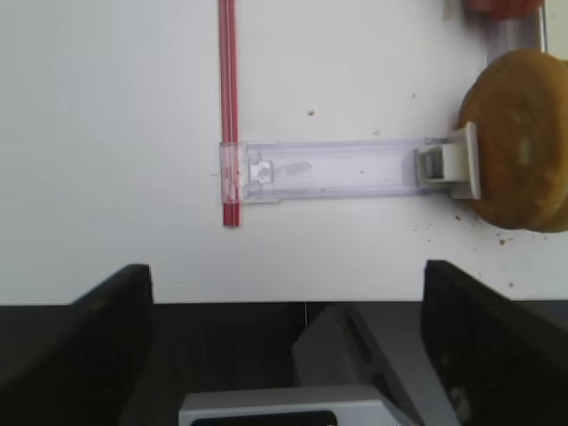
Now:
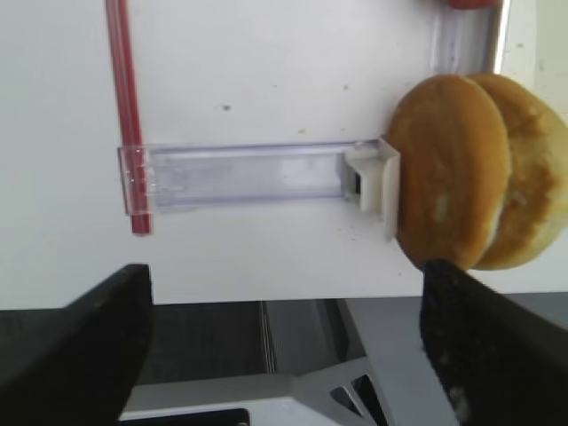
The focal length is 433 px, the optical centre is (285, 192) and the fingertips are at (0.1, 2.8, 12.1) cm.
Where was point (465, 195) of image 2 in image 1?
[548, 124]
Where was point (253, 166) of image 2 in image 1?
[335, 162]
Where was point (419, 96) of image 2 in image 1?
[484, 78]
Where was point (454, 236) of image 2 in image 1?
[545, 166]
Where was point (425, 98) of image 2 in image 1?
[491, 75]
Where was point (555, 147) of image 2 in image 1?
out of view
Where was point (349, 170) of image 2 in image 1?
[424, 159]
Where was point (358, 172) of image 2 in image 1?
[438, 146]
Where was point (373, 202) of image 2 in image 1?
[457, 168]
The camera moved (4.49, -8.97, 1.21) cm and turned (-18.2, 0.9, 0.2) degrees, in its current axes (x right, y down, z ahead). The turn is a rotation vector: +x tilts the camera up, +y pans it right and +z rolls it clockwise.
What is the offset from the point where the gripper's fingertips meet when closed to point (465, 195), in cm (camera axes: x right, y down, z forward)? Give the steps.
Same point in image 1: (548, 124)
Lens distortion: small
With the camera's turn undone = (548, 124) rotated by (18.2, -0.9, -0.2) degrees = (566, -29)
Shift in y = -29 − 195 = -224 px
Pixels from centre = -29 − 192 = -221 px
Depth = (focal length × move down − pixels from centre × move ahead) ÷ shift = (433 × (-8.97) − (-221) × 1.21) ÷ (-224) = (-3884.01 − (-267.41)) ÷ (-224) = -3616.6 ÷ (-224) = 16.1 cm
Right of the camera = (x − centre x) × depth ÷ focal length = (465 − 285) × 16.1 ÷ 433 = 6.7 cm
Down from the camera = (y − centre y) × depth ÷ focal length = (195 − 192) × 16.1 ÷ 433 = 0.1 cm
Offset = (right, down, depth) − fingertips = (6.7, 0.1, 16.1) − (0.1, 2.8, 12.1) = (6.6, -2.7, 4.0) cm
Is that point where the fingertips would close? no
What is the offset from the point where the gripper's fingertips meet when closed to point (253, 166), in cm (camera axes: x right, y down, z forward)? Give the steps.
Same point in image 1: (335, 162)
Lens distortion: small
With the camera's turn undone = (335, 162) rotated by (18.2, -0.9, -0.2) degrees = (331, 16)
Shift in y = 16 − 166 = -150 px
Pixels from centre = 16 − 192 = -176 px
Depth = (focal length × move down − pixels from centre × move ahead) ÷ shift = (433 × (-8.97) − (-176) × 1.21) ÷ (-150) = (-3884.01 − (-212.96)) ÷ (-150) = -3671.05 ÷ (-150) = 24.5 cm
Right of the camera = (x − centre x) × depth ÷ focal length = (253 − 285) × 24.5 ÷ 433 = -1.8 cm
Down from the camera = (y − centre y) × depth ÷ focal length = (166 − 192) × 24.5 ÷ 433 = -1.5 cm
Offset = (right, down, depth) − fingertips = (-1.8, -1.5, 24.5) − (0.1, 2.8, 12.1) = (-1.9, -4.3, 12.4) cm
Is that point where the fingertips would close? no
